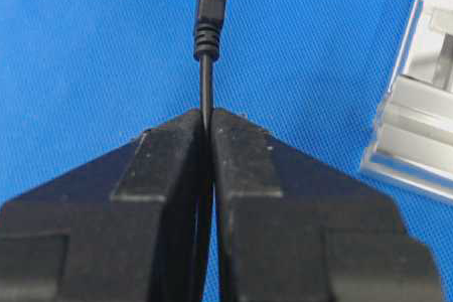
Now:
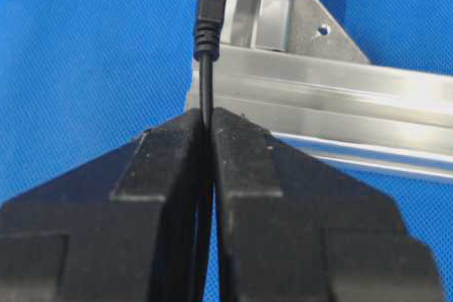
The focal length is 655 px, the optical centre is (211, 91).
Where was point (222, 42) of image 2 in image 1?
[423, 82]
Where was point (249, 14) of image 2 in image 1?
[449, 58]
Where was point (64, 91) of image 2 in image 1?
[246, 98]
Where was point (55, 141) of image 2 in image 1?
hidden
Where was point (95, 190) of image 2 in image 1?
on the gripper
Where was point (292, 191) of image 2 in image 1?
on the gripper
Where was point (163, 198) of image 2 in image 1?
on the gripper
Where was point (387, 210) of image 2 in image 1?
on the gripper
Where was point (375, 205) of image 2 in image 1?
on the gripper
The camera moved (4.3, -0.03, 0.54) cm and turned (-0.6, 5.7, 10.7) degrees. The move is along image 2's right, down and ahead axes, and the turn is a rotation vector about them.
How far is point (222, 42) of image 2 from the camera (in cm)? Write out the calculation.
In image 1: (423, 82)
Lens distortion: small
With the camera's turn undone = (423, 82) rotated by (0.6, -5.7, -10.7) degrees = (348, 43)
Disparity in x = 348 − 222 = 126 px
Pixels from centre = 348 − 211 = 137 px
Depth = (focal length × move right − pixels from centre × move ahead) / disparity = (655 × 4.3 − 137 × 0.54) / 126 = (2816.5 − 73.98) / 126 = 2742.52 / 126 = 21.8 cm
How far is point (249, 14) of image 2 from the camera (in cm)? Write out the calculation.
In image 1: (449, 58)
Lens distortion: small
With the camera's turn undone = (449, 58) rotated by (0.6, -5.7, -10.7) degrees = (368, 16)
Disparity in x = 368 − 249 = 119 px
Pixels from centre = 368 − 211 = 157 px
Depth = (focal length × move right − pixels from centre × move ahead) / disparity = (655 × 4.3 − 157 × 0.54) / 119 = (2816.5 − 84.78) / 119 = 2731.72 / 119 = 23.0 cm
